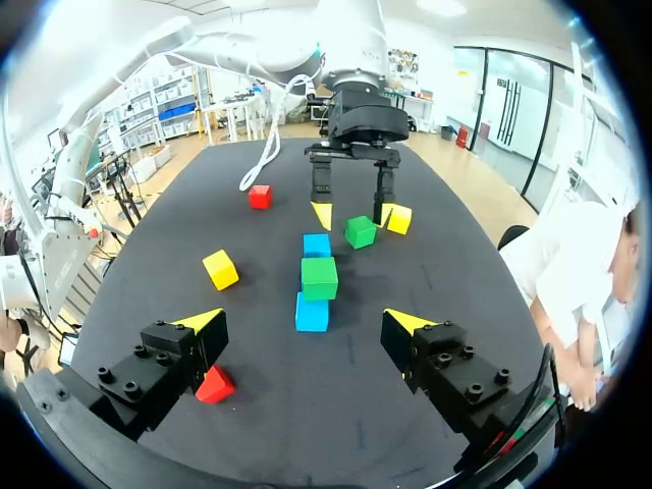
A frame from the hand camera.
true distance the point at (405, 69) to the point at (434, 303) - 4.90 metres
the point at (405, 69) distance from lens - 3.12 metres
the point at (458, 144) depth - 3.37 metres
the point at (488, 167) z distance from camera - 2.69 metres
